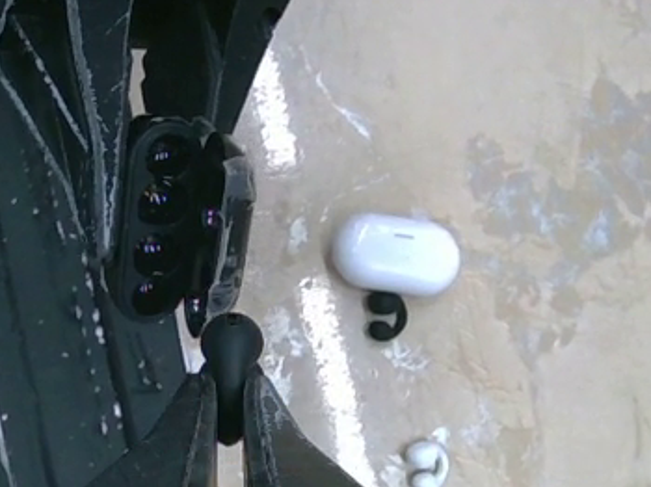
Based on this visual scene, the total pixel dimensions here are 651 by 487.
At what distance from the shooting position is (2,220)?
1.198 ft

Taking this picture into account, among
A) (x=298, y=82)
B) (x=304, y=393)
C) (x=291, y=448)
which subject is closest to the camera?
(x=291, y=448)

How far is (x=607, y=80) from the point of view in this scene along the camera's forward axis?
17.61 inches

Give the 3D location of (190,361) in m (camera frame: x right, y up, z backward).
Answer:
(-0.071, -0.062, -0.378)

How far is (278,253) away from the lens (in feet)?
1.294

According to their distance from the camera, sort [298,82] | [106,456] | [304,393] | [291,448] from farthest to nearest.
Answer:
[298,82] > [304,393] > [106,456] > [291,448]

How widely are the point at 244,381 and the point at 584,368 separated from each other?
12.98 inches

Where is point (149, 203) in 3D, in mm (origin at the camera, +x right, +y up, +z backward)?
(-53, 12, -216)

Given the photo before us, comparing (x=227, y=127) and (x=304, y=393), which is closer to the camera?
(x=227, y=127)

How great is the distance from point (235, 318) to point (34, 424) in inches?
10.15

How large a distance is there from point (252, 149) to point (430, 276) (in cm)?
11.6

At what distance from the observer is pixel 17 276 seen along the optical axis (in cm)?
36.2

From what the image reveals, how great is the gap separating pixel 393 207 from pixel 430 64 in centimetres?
8.5

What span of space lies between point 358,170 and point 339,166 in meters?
0.010

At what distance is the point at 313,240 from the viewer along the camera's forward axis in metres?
0.399

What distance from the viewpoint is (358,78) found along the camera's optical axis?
0.418 m

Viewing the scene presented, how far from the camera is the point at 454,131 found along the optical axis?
0.424 metres

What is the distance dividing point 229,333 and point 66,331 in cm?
25.5

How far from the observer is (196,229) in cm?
22.1

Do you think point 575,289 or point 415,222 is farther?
point 575,289

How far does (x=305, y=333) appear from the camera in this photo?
39.1cm

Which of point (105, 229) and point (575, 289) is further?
point (575, 289)

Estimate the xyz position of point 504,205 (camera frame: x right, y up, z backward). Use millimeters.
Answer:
(98, 20, -423)
